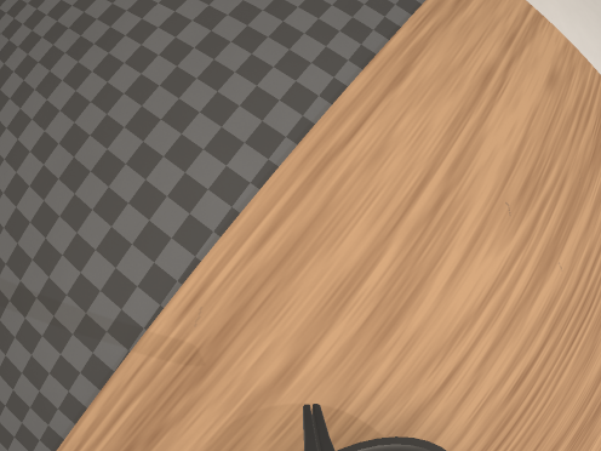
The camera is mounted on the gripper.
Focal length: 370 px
Determine the left-right offset of pixel (359, 159) from the fingertips. Report lengths in cm. Digits only. Positive means right.
2.1
How far must the arm move sideways so the gripper is aligned with pixel (473, 194), in cm? Digits only. Use signs: + is right.
6.8
What is the distance that the fingertips are from pixel (304, 235), in cm? Digits only.
5.9
Does the TCP fall short of pixel (359, 159) after 3cm along its heading?
Yes
How much approach distance remains between the fingertips and pixel (473, 194), in cm? Digits only.
3.8
Measure how far pixel (359, 159) sits above or below the gripper's centerline in the wrist view. Report lengths in cm. Digits only. Count down as positive.
-7.6
